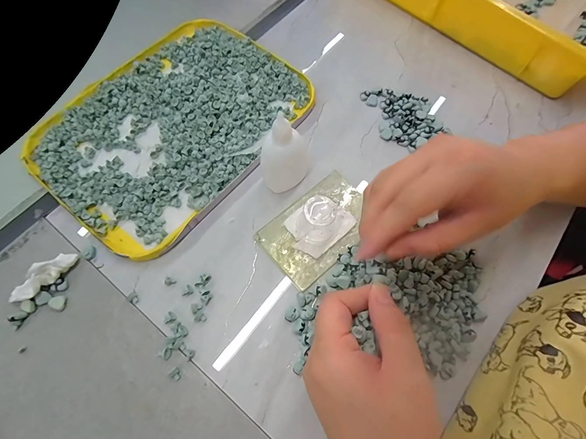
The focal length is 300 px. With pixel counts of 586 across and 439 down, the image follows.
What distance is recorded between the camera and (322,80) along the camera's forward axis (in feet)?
1.164

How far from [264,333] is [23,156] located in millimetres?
297

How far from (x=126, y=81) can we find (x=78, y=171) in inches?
4.60

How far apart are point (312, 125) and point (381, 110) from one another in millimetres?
80

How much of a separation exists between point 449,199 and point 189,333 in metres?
0.219

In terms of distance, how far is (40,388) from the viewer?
237 millimetres

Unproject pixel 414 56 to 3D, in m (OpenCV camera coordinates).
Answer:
(0.150, -0.201, 0.372)

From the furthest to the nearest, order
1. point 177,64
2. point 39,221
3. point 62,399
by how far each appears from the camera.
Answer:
point 177,64
point 39,221
point 62,399

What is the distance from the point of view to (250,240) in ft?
0.932

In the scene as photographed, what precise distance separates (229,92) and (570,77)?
14.07 inches

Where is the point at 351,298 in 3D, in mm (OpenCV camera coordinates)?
(35, 48, 183)

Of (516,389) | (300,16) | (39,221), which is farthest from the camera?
(300,16)

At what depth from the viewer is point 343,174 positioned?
1.016 ft

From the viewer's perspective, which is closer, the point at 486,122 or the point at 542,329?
the point at 542,329

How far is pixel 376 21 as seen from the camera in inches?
16.04

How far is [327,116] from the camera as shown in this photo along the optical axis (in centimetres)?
33.9

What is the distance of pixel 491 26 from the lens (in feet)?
1.099

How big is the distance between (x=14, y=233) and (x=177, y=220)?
15.5 centimetres

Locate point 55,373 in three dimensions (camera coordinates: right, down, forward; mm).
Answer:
(-189, 122, 240)

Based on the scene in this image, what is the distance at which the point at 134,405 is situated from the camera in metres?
0.231

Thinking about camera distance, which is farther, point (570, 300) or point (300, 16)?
point (300, 16)

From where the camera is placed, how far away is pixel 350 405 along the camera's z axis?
143mm

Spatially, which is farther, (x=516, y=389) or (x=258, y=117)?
(x=258, y=117)
